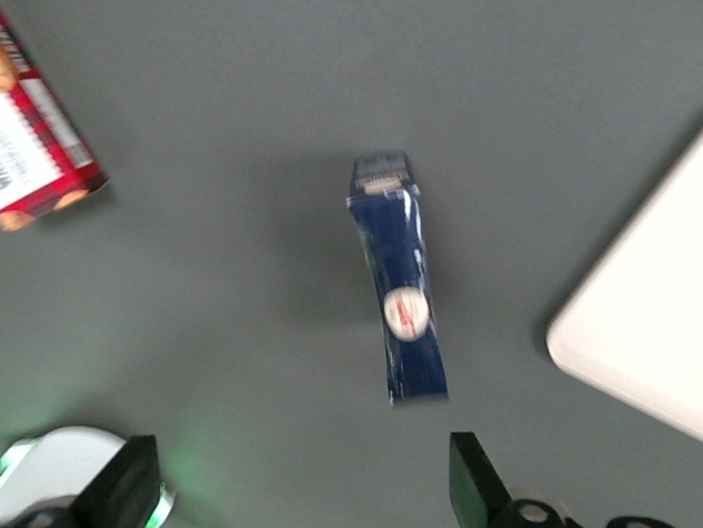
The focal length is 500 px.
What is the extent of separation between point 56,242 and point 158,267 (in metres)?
0.086

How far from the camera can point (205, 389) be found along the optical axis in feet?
1.543

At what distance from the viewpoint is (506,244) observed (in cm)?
38.8

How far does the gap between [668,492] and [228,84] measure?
51.5 cm

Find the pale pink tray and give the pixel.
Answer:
[668,332]

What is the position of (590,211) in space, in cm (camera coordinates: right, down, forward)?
(17.6, -3.9, 37.5)

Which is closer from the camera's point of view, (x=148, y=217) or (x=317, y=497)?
(x=148, y=217)

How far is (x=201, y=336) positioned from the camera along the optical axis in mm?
444

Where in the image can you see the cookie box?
(400,296)

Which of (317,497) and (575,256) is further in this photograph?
(317,497)

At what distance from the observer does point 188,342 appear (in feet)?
1.472

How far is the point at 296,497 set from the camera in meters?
0.521

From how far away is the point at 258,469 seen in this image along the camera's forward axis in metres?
0.510

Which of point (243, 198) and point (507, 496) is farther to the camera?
point (243, 198)

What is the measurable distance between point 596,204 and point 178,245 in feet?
1.063

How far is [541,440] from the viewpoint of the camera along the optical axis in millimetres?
453

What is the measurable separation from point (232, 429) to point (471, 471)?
41.0 centimetres

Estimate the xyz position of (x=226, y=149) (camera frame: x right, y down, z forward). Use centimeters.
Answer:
(-9.2, -8.4, 36.6)

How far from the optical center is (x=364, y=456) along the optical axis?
0.490 metres
